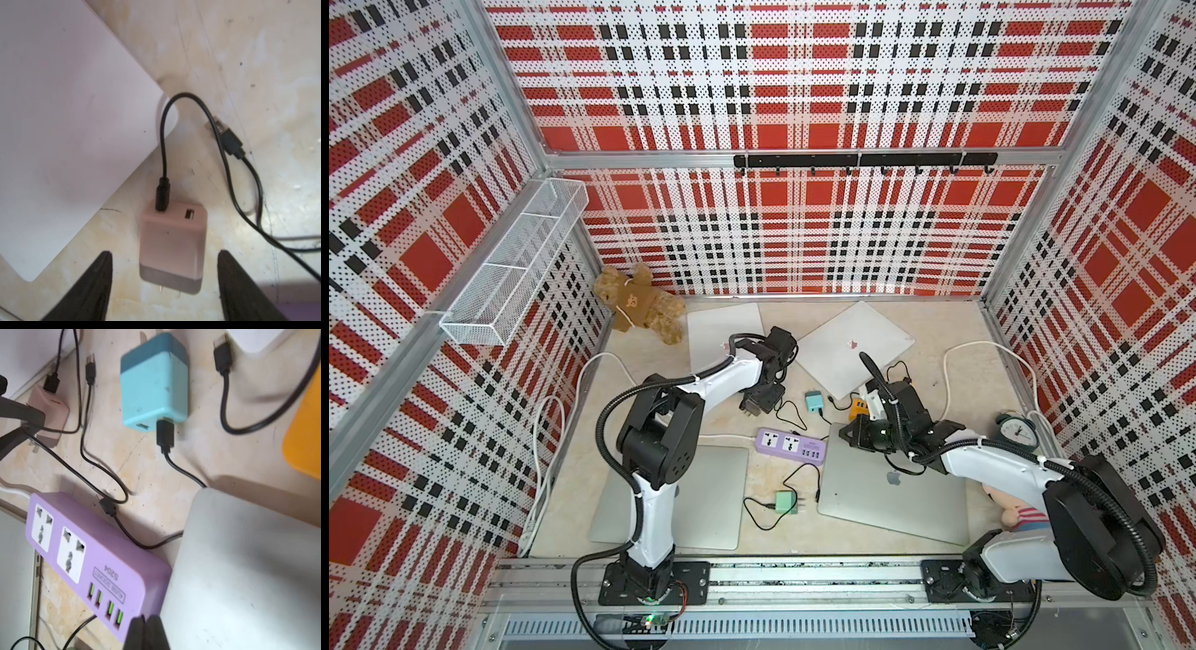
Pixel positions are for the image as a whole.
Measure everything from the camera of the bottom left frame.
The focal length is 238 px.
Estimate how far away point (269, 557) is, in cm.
11.9
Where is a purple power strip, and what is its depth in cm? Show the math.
Position in the image: (95, 564)
Edges: (66, 583), (119, 531)
Size in the image = √((119 - 66)² + (583 - 531)²) = 74 px
Real size ≈ 6.0 cm
Distance from the camera = focal length × real size / size in the image = 238 × 6.0 / 74 = 19.3 cm
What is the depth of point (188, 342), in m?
0.160
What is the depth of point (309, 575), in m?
0.108
